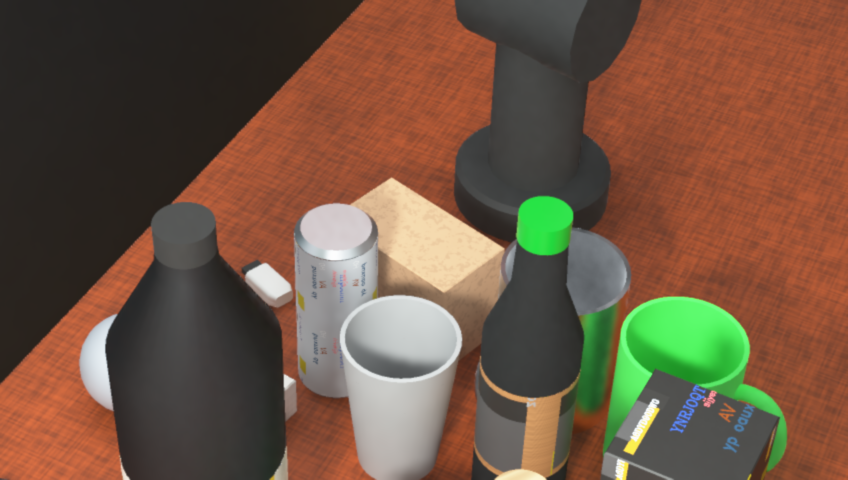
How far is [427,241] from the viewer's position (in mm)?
1116

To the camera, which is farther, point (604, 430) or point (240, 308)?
point (604, 430)

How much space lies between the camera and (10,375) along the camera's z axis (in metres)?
1.121

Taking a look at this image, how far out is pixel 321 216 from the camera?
1.049 m

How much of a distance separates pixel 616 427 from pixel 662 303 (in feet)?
0.274

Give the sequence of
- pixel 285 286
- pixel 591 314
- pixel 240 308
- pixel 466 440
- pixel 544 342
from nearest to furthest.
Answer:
1. pixel 240 308
2. pixel 544 342
3. pixel 591 314
4. pixel 466 440
5. pixel 285 286

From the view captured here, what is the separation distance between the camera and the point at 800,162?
131.8 centimetres

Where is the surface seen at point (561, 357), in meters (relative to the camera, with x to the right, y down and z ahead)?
(0.079, 0.067, 0.950)

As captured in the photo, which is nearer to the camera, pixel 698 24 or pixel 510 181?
pixel 510 181

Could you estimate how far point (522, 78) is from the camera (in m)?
1.163

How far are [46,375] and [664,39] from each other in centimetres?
62.2

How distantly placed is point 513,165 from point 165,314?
48.0 cm

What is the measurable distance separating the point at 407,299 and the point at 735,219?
34.2 cm

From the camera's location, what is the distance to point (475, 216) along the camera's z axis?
1.236 meters

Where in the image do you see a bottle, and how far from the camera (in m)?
(196, 364), 0.789 m

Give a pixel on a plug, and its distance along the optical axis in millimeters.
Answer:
(267, 283), 1177 millimeters

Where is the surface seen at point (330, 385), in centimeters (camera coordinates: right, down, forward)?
(-6.2, 9.7, 110.1)

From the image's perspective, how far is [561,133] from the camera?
119.5 cm

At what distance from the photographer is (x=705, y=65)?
55.59 inches
